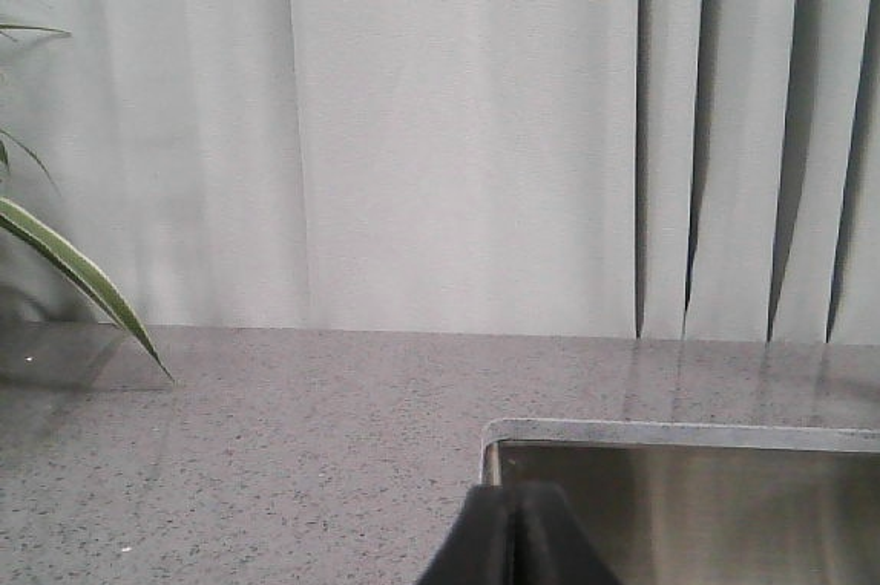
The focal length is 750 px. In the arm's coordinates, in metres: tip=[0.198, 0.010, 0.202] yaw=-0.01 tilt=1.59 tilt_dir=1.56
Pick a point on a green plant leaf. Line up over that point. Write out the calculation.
Green plant leaf: at (78, 270)
Going straight down, the gripper lands: below the picture
Offset right in the picture ≈ -0.229 m
Offset up in the picture ≈ 0.346 m
Picture right, in the arm's axes = (cos(yaw), sin(yaw)) = (cos(-0.01), sin(-0.01)) = (1.000, -0.010)
Picture up, in the arm's axes = (-sin(yaw), cos(yaw)) = (0.010, 1.000)
Move = offset right * picture right + offset up * picture up = -0.229 * (1.000, -0.010) + 0.346 * (0.010, 1.000) = (-0.226, 0.348) m
New position = tip + move = (0.198, 0.010) + (-0.226, 0.348) = (-0.028, 0.358) m
Distance to move = sqrt((-0.226)^2 + 0.348^2) = 0.415 m
Already lined up (within 0.02 m)? 0.415 >= 0.02, so no
